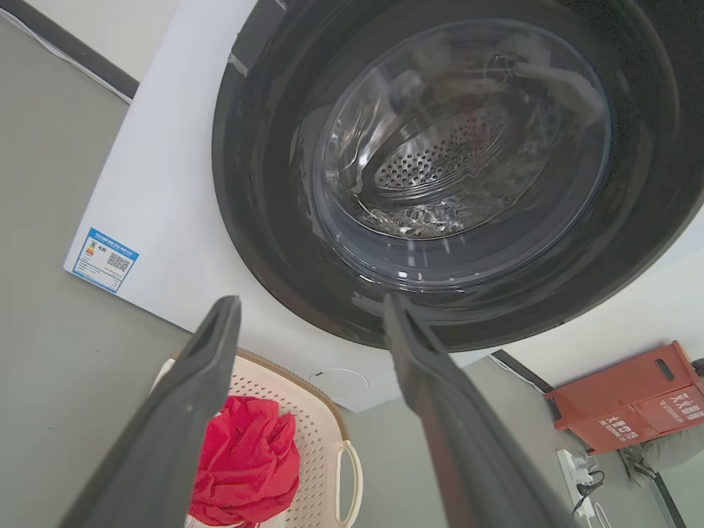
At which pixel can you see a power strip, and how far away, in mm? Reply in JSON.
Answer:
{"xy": [575, 468], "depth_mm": 1250}

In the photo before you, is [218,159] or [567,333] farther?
[567,333]

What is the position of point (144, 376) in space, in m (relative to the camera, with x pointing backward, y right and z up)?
(-0.515, -0.313, -0.171)

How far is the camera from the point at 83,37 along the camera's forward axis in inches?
28.31

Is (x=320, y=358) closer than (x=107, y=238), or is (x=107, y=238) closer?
(x=107, y=238)

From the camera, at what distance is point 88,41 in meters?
0.725

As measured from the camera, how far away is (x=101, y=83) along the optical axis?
2.595 ft

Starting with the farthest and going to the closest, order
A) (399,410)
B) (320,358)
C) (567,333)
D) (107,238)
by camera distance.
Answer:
(567,333) > (399,410) > (320,358) > (107,238)

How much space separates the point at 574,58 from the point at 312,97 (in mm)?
233

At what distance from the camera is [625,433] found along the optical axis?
1440 millimetres

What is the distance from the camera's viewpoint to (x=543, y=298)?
1.544 ft

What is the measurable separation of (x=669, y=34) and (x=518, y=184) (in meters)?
0.190

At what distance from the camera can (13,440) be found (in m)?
0.372

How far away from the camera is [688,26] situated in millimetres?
274

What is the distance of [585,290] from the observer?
45.4 centimetres

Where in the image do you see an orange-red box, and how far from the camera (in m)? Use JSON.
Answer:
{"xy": [635, 400], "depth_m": 1.327}

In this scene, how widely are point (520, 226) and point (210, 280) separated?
0.421m

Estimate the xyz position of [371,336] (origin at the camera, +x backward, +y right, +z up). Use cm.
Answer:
(-52.0, 2.6, -10.4)

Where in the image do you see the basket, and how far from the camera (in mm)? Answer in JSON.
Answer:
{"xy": [319, 439], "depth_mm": 534}

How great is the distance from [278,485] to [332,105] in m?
0.471
